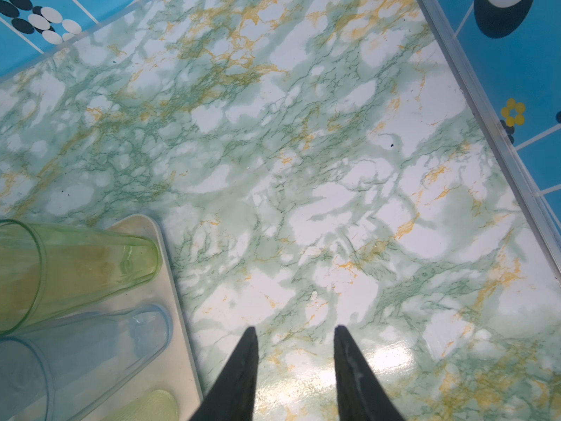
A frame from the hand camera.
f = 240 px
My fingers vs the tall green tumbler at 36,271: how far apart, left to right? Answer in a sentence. The left/right gap between the gripper fingers and the tall green tumbler at 36,271 measures 18.8 centimetres to the left.
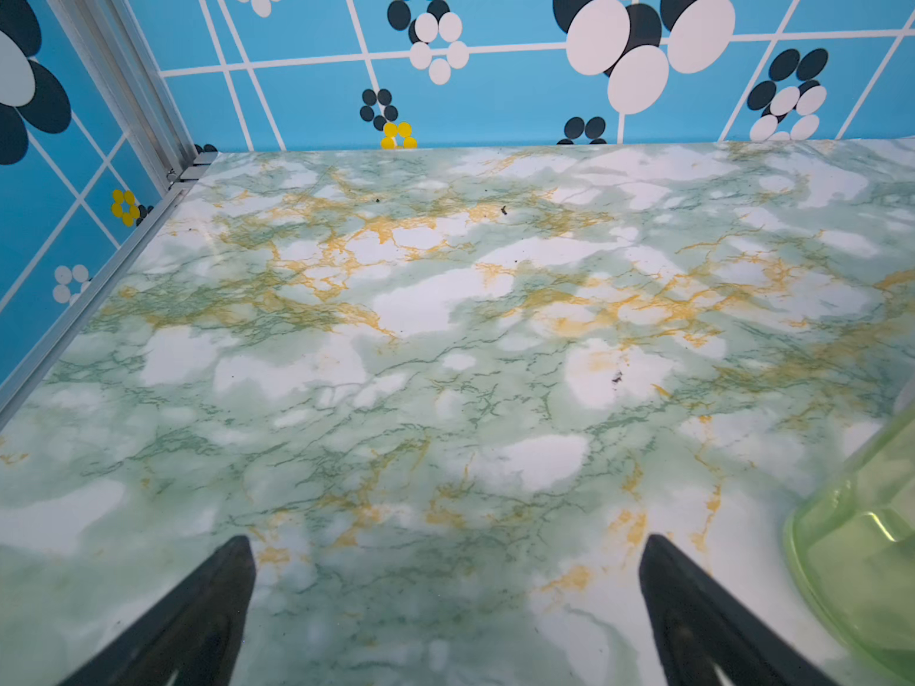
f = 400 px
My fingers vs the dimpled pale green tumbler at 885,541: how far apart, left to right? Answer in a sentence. The left/right gap between the gripper fingers and the dimpled pale green tumbler at 885,541 measures 14.2 centimetres to the right.
